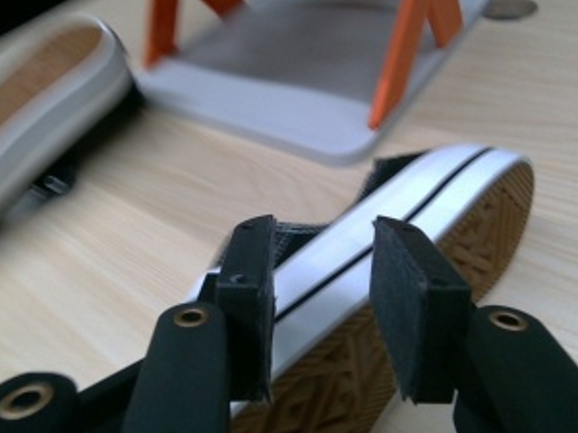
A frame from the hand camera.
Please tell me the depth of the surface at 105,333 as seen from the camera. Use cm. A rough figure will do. 22
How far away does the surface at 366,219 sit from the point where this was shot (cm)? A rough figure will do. 16
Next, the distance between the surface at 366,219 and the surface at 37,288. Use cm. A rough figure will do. 21
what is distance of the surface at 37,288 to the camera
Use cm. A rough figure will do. 25
